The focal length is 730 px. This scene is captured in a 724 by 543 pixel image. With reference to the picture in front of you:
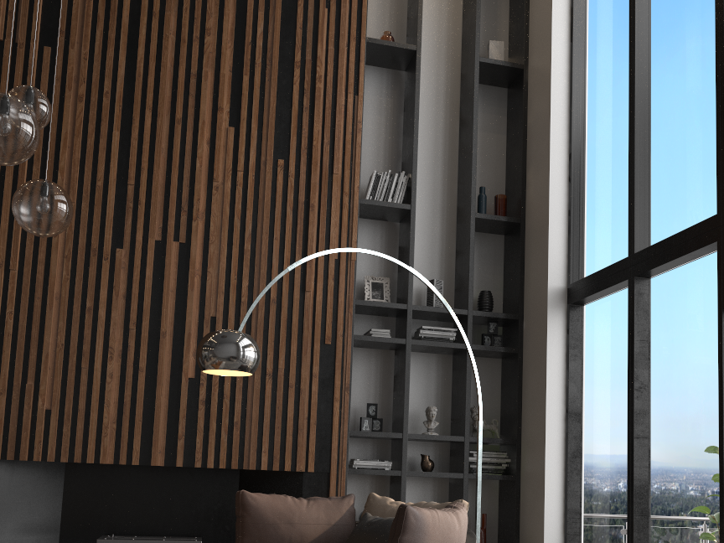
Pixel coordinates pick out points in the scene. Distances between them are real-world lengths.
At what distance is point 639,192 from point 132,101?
11.9 feet

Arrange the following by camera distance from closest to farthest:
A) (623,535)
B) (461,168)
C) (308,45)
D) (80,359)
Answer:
1. (623,535)
2. (80,359)
3. (308,45)
4. (461,168)

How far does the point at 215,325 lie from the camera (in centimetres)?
533

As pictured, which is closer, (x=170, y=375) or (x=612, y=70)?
(x=170, y=375)

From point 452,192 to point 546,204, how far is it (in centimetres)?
94

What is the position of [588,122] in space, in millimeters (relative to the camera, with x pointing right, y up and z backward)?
(1770, 1139, -5989)

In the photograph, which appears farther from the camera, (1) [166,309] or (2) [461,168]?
(2) [461,168]

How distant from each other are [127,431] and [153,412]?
8.6 inches

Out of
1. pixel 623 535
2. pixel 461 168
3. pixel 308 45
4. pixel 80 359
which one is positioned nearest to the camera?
pixel 623 535

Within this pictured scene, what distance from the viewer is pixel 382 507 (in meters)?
4.21

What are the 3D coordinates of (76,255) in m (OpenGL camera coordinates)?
(-2.00, 0.10, -5.24)

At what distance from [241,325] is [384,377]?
243cm

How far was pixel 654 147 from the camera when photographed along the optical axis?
5.04 metres

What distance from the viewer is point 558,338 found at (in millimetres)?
5599

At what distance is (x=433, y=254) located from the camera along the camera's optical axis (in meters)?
6.37

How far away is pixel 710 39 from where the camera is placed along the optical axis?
4640 mm

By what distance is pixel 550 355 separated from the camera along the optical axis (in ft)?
18.2

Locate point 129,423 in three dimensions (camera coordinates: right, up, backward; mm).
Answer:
(-1621, -1052, -5016)

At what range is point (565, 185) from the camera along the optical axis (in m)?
5.93

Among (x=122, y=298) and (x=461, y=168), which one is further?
(x=461, y=168)

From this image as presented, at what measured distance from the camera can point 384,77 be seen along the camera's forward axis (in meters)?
6.67

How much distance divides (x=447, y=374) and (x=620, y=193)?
76.7 inches

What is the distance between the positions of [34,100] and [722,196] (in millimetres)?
3433
